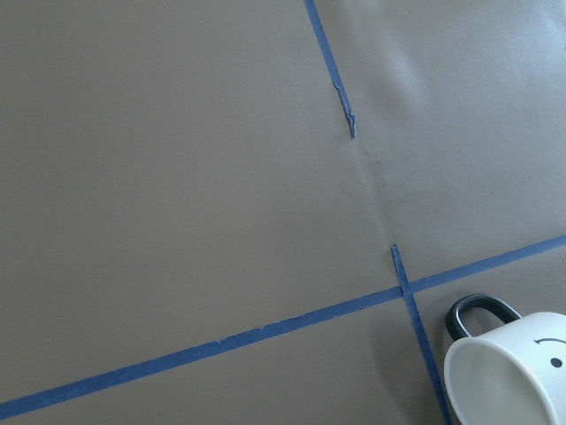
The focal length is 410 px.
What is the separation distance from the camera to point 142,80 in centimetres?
34.8

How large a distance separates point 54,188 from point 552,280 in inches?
18.10

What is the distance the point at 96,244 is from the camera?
11.82 inches

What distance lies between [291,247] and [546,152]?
1.070ft

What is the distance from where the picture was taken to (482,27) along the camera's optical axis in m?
0.488

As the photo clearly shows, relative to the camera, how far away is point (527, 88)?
1.574 feet

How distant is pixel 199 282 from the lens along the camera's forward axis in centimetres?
31.3

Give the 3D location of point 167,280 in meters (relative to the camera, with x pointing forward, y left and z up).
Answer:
(0.307, 0.086, -0.049)

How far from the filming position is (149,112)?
0.341 meters

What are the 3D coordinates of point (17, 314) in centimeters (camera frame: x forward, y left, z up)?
(27.3, 17.8, -6.7)

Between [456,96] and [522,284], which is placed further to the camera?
[456,96]

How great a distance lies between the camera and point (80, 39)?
0.343 m

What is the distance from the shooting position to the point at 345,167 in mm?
379

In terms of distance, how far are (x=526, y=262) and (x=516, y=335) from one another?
134 millimetres

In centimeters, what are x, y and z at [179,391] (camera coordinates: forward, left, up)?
(28.7, 7.3, -12.4)

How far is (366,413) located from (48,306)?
247 millimetres

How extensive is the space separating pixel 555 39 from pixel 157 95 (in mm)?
503

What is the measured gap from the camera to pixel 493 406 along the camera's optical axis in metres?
0.317

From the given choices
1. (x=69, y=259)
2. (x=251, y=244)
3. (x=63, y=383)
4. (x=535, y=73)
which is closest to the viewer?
(x=63, y=383)

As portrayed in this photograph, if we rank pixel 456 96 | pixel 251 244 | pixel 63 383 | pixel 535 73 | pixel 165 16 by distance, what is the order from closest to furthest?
pixel 63 383
pixel 251 244
pixel 165 16
pixel 456 96
pixel 535 73

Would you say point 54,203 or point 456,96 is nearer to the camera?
point 54,203

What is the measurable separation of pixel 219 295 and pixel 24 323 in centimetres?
13.1

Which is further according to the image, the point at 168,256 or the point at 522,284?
the point at 522,284
